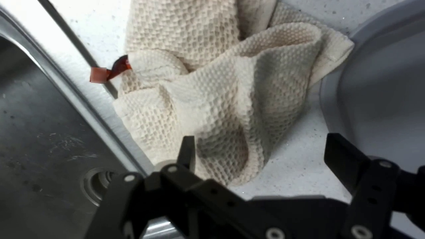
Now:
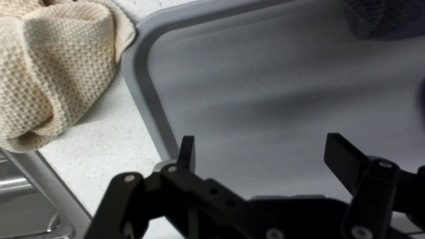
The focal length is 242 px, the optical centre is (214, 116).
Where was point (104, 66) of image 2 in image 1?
[300, 96]
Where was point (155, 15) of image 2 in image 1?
[380, 17]
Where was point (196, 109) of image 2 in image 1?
[403, 128]
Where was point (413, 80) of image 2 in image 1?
out of view
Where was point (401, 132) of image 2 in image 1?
out of view
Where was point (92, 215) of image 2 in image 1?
out of view
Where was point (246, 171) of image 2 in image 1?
out of view
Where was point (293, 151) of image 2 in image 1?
out of view
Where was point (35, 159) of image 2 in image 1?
hidden
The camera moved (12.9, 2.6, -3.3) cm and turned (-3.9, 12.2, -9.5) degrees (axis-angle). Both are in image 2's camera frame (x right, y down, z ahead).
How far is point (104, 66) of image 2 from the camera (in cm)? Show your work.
Match in image 1: (300, 96)
Lens distortion: small
With the camera's turn undone = (300, 96) rotated by (3.9, -12.2, 9.5) degrees = (249, 90)
Disparity in x = 249 − 104 = 145 px
Pixels from centre = 249 − 214 = 35 px
Depth = (focal length × move right − pixels from centre × move ahead) / disparity = (242 × 12.9 − 35 × (-3.3)) / 145 = (3121.8 − (-115.5)) / 145 = 3237.3 / 145 = 22.3 cm
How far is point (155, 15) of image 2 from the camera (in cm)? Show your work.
Match in image 1: (380, 17)
Lens distortion: small
With the camera's turn undone = (380, 17) rotated by (3.9, -12.2, 9.5) degrees = (330, 33)
Disparity in x = 330 − 155 = 175 px
Pixels from centre = 330 − 214 = 116 px
Depth = (focal length × move right − pixels from centre × move ahead) / disparity = (242 × 12.9 − 116 × (-3.3)) / 175 = (3121.8 − (-382.8)) / 175 = 3504.6 / 175 = 20.0 cm
